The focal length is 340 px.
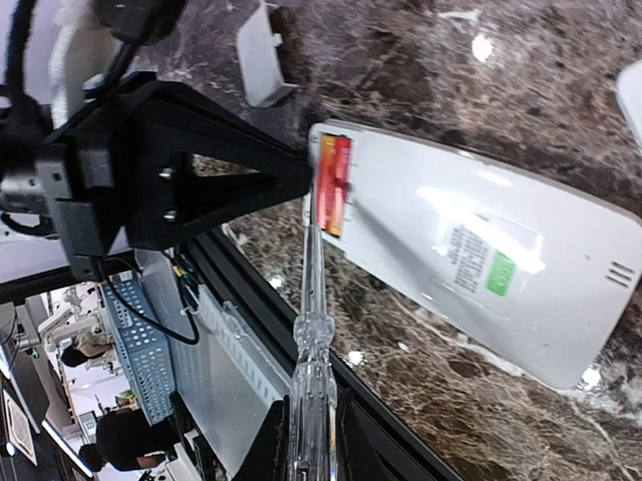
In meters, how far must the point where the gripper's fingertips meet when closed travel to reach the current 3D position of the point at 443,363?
0.07

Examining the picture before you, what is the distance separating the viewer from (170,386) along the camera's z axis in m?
0.62

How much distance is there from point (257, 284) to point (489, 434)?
17.9 cm

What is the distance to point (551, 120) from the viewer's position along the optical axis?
3.24 inches

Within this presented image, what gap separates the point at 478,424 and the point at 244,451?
36.4 centimetres

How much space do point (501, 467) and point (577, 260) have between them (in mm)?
108

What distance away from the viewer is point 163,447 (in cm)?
190.5

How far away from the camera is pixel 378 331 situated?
0.527 feet

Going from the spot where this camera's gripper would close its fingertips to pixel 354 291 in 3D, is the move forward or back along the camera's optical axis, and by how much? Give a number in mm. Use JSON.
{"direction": "forward", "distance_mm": 75}

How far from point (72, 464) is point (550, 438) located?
479.5cm

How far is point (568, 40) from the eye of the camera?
2.75 inches

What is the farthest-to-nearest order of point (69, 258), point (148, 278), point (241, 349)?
1. point (148, 278)
2. point (241, 349)
3. point (69, 258)

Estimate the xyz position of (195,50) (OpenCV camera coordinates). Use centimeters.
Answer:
(-10.0, -16.4, 25.2)

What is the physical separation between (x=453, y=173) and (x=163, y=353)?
0.60 metres

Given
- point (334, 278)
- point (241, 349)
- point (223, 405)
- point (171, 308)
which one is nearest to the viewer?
point (334, 278)

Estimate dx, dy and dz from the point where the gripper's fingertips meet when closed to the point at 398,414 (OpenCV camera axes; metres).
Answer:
(0.045, 0.039, 0.067)

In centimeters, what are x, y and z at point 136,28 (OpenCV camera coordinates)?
(-5.9, -7.2, 9.1)

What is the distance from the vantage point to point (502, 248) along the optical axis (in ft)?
0.29

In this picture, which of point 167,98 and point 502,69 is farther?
point 167,98

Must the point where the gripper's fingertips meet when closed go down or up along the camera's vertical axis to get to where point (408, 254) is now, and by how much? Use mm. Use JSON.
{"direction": "up", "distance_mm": 47}

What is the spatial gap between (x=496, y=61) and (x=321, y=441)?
12.1cm

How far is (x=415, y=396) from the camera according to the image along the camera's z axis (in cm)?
14.9

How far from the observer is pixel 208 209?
14.3 centimetres

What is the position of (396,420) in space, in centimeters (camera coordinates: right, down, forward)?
(4.6, 9.6, 16.3)

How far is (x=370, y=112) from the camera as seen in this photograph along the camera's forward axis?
0.447 ft

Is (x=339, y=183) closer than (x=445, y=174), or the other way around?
(x=445, y=174)

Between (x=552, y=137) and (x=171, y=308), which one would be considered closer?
(x=552, y=137)
